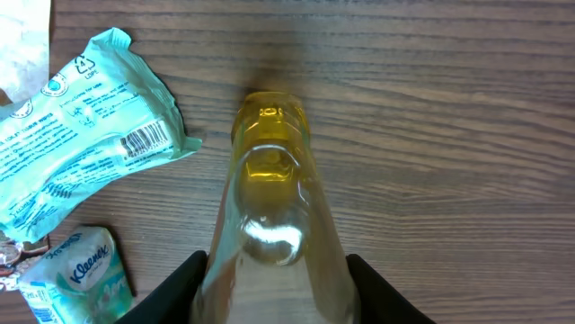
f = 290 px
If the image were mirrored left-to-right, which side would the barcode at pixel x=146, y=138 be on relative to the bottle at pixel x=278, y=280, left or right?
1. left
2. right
2.

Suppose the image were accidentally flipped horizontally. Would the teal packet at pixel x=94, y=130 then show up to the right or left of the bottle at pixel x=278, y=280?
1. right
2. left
1.

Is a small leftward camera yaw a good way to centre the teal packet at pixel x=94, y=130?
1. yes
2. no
1.

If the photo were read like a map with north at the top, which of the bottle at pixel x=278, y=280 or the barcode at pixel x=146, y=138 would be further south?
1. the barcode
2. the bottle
2.

